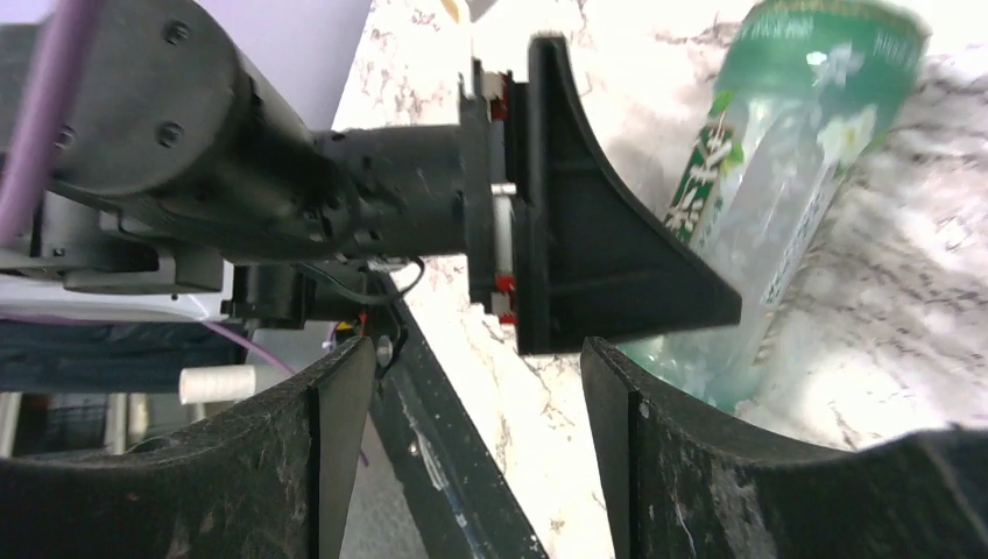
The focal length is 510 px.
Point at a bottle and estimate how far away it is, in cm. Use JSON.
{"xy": [821, 63], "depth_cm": 15.3}
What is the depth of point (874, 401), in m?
0.199
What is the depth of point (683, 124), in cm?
27.3
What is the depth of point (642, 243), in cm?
17.4
